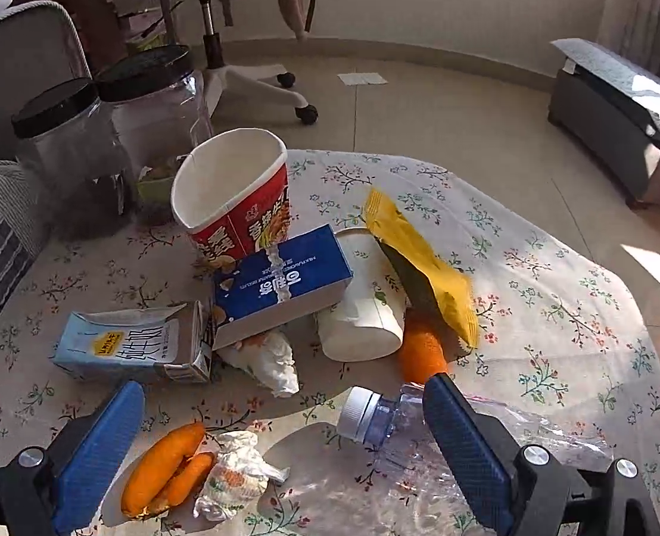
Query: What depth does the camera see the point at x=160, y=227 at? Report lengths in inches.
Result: 13.3
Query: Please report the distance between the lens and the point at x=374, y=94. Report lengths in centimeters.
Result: 116.8
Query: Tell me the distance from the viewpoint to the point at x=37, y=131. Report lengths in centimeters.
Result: 23.0
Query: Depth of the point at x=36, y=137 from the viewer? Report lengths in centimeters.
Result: 23.4
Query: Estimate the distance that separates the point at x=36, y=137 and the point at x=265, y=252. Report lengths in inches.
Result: 9.5
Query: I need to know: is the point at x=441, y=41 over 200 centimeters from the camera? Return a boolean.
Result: False
